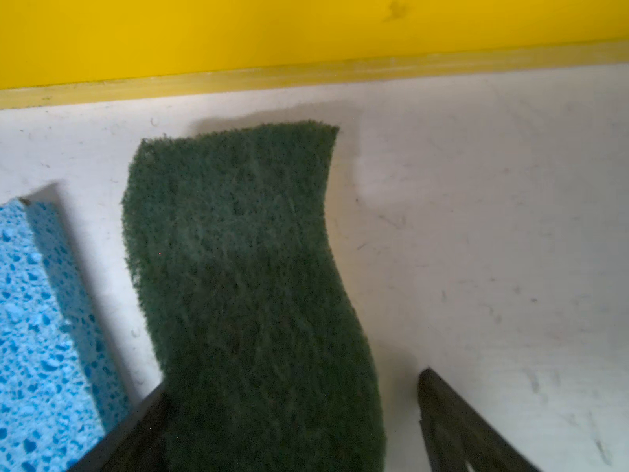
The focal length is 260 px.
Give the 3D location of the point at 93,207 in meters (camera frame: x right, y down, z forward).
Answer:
(-0.091, -0.011, 0.104)

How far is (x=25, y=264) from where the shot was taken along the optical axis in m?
0.090

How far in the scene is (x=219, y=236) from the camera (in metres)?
0.081

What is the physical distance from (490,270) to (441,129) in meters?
0.053

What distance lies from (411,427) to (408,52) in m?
0.126

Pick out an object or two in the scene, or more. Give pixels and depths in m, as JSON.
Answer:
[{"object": "dark-green wavy sponge", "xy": [244, 265], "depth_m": 0.078}]

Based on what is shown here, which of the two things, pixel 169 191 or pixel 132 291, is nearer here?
pixel 169 191

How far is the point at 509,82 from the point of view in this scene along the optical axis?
105 millimetres

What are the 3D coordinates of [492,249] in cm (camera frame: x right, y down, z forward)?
(6.6, 0.5, 10.2)

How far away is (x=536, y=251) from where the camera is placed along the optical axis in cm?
10.2

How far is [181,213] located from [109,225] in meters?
0.047

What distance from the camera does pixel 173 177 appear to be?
3.25 inches

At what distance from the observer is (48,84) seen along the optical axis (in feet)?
0.318

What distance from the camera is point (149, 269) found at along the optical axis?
0.256 ft

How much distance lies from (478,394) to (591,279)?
56 mm

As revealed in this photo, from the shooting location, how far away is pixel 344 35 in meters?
0.095
